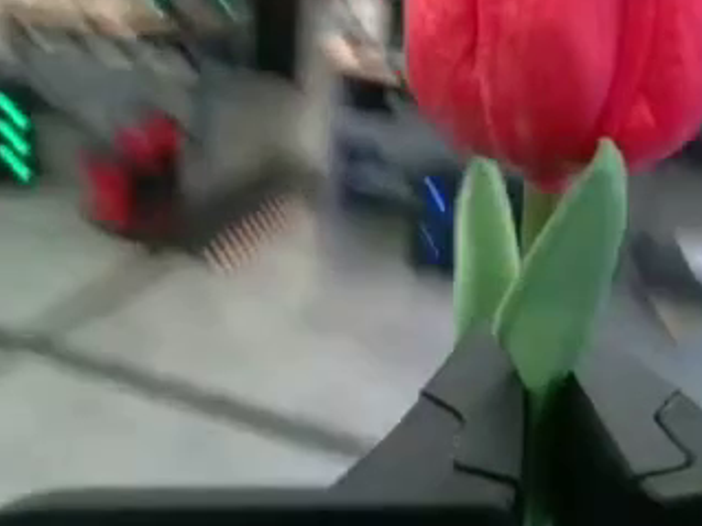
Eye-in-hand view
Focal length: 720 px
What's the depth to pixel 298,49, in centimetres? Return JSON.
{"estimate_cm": 450.7}

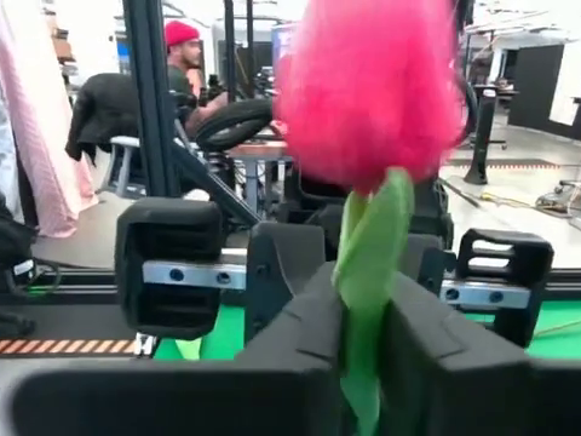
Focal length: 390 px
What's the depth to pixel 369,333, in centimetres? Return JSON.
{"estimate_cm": 8.6}

